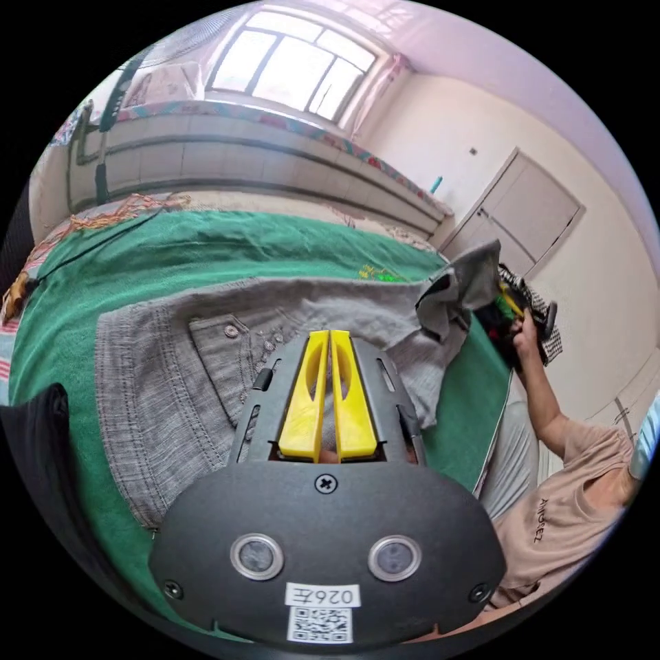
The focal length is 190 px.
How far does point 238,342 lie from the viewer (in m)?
0.243

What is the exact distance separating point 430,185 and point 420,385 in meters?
3.477

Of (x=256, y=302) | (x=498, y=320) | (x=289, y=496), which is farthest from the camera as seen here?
(x=498, y=320)

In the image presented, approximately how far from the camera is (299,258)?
47.6cm

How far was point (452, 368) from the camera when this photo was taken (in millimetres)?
471

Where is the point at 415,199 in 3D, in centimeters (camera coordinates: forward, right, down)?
(186.2, 99.7, -164.9)

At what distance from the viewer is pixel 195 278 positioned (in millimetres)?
305

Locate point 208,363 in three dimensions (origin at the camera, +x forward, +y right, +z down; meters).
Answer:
(0.204, -0.151, 0.032)

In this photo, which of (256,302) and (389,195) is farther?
(389,195)

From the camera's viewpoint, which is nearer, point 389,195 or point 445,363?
point 445,363

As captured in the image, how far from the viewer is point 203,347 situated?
21.1 centimetres

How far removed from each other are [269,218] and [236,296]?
38.2 cm

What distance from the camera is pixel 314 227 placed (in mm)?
574

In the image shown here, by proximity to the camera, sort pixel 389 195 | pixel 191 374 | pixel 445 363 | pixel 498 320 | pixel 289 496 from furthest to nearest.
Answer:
pixel 389 195, pixel 498 320, pixel 445 363, pixel 191 374, pixel 289 496

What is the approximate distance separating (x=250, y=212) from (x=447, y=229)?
3.143 metres

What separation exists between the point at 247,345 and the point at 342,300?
21.1 centimetres

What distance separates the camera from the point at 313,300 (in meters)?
0.353

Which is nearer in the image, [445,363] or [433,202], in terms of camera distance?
[445,363]

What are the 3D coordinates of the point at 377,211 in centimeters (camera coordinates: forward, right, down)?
(180.8, 48.6, -135.5)

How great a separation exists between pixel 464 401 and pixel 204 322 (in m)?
0.578

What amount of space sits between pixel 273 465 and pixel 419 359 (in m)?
0.395

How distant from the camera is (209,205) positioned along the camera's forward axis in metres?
0.467

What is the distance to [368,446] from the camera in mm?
63
